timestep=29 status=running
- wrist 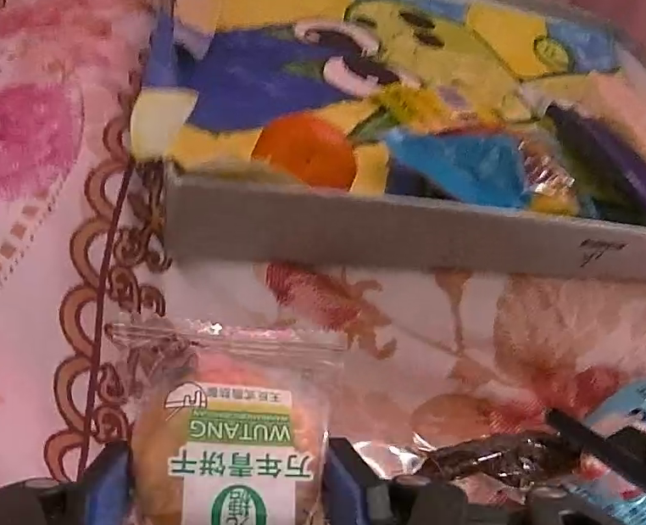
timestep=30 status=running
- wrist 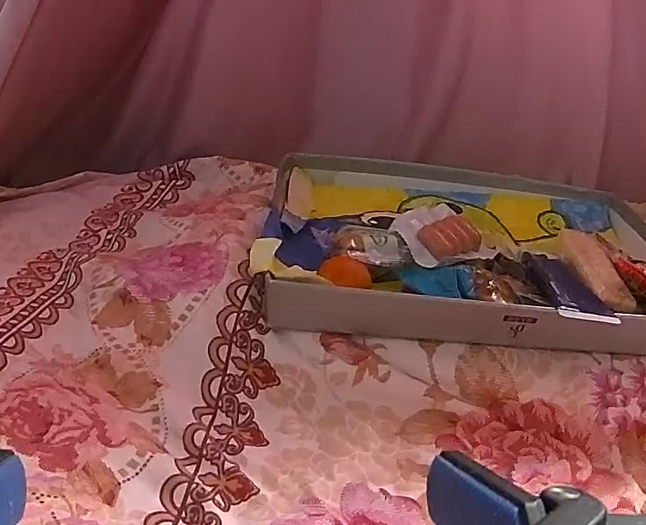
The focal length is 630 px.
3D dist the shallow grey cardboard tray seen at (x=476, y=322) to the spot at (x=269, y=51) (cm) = 44.6
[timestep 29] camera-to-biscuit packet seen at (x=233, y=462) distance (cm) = 12.9
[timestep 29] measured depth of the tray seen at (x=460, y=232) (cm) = 22.4
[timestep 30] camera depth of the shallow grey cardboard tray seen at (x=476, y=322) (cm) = 40.9
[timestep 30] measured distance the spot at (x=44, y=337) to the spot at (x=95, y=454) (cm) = 13.3
